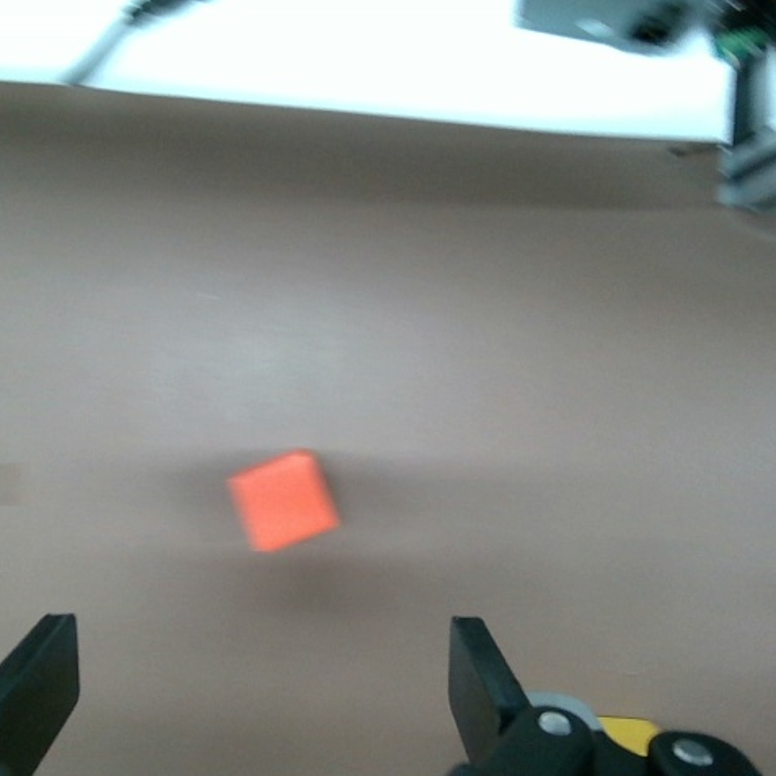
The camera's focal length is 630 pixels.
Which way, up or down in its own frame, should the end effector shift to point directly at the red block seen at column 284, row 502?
down
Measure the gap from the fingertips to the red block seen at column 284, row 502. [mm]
roughly 238 mm
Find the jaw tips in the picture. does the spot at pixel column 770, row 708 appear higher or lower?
lower
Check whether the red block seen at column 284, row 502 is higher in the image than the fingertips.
yes
